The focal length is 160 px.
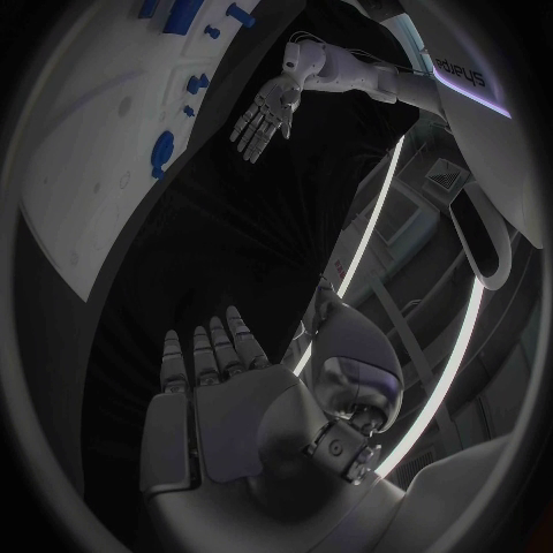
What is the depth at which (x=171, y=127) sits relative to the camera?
20.4 centimetres

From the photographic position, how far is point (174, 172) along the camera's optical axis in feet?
1.237

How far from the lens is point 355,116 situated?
919mm

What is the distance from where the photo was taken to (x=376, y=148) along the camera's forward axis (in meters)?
1.095

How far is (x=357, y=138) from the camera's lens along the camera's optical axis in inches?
40.72

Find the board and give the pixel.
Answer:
(104, 160)

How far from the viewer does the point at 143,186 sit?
222 mm

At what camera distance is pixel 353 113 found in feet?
2.951

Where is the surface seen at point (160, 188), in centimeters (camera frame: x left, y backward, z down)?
(30.2, -32.9, -19.0)

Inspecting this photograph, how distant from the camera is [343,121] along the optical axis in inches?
36.13

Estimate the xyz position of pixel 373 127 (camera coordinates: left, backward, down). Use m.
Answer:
(-0.916, -0.977, -1.079)
